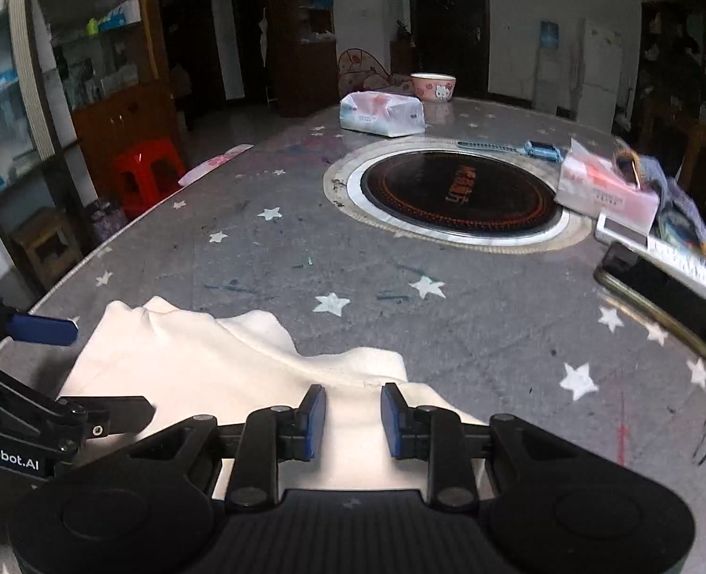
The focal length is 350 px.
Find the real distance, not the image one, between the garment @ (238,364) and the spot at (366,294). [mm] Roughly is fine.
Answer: roughly 108 millimeters
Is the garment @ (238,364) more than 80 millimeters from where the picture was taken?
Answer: Yes
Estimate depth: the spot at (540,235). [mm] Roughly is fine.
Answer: 297 millimeters or so.
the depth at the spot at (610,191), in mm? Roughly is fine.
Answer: Close to 284 millimeters.
